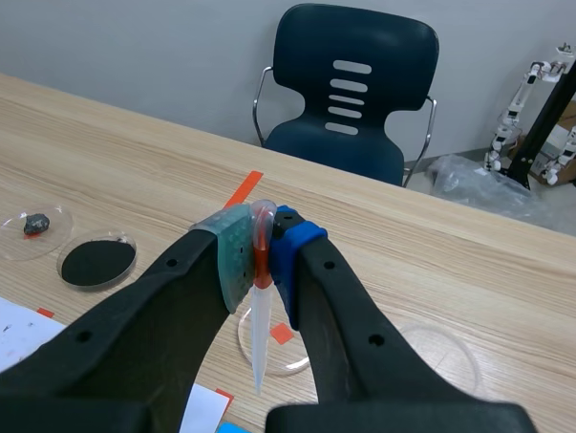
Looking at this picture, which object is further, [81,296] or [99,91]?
[99,91]

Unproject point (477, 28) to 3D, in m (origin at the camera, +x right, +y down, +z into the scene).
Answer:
(0.670, -0.668, 1.286)

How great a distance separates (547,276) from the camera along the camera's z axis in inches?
18.75

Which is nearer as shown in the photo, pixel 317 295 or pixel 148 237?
pixel 317 295

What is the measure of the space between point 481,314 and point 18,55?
1193 mm

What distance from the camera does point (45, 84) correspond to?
103.0cm

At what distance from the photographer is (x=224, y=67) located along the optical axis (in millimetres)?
1116

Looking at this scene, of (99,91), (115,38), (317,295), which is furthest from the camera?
(99,91)

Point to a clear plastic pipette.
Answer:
[260, 314]

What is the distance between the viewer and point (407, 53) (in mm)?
947

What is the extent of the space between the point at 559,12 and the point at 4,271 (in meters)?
1.768

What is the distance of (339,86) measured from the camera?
1.091 meters

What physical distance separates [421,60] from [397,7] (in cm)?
33.6

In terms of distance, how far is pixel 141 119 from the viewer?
2.221 feet

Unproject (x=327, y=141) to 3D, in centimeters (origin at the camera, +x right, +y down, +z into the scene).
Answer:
(12.0, -22.9, 114.4)

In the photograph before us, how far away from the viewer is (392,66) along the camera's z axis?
981 millimetres

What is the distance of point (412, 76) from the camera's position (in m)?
0.969

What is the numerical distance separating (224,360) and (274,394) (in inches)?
2.40
